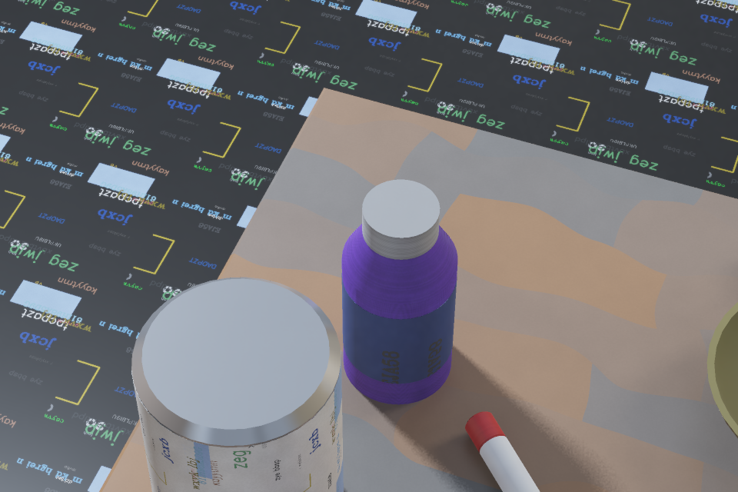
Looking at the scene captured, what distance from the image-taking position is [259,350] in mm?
616

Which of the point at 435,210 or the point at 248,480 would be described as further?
the point at 435,210

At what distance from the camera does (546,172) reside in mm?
821

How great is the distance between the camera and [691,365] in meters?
0.75

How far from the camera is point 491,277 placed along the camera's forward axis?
2.558 feet

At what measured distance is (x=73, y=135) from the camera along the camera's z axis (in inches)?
71.33

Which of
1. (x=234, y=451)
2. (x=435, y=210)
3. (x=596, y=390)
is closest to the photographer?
(x=234, y=451)

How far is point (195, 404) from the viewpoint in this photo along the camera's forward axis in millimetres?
601

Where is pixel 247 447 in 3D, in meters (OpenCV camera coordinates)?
(-0.041, 0.069, 0.597)

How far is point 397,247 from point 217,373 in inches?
3.85

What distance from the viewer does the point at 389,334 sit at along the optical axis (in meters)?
0.70

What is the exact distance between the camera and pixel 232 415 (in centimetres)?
59.8

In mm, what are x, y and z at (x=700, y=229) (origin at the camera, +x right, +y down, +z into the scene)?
(151, -8, 798)

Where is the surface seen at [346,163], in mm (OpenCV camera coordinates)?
(-11, -39, 824)

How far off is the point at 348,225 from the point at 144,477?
0.16 meters

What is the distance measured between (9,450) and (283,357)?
1.00 m

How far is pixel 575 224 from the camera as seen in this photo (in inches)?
31.50

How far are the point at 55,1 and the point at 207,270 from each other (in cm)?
43.0

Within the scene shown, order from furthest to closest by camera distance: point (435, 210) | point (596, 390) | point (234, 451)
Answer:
1. point (596, 390)
2. point (435, 210)
3. point (234, 451)

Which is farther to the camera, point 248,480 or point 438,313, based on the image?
point 438,313

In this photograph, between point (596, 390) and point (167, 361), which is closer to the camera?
point (167, 361)

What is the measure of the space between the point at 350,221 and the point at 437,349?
107 mm

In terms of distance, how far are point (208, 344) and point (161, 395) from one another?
27 mm
